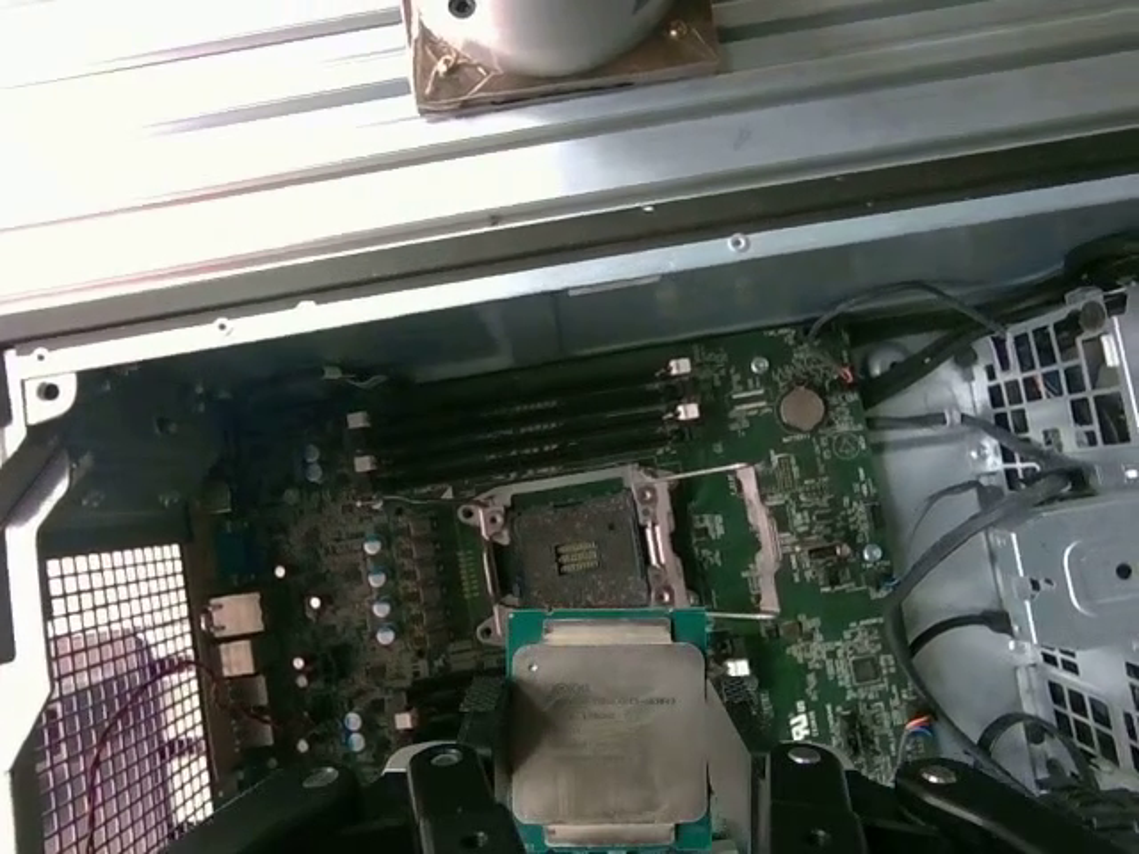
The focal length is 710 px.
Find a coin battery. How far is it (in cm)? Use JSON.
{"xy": [803, 408], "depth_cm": 32.5}
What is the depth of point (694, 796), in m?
0.154
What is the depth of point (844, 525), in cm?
32.6
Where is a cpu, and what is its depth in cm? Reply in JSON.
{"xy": [605, 730], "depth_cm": 15.6}
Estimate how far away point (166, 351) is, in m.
0.187
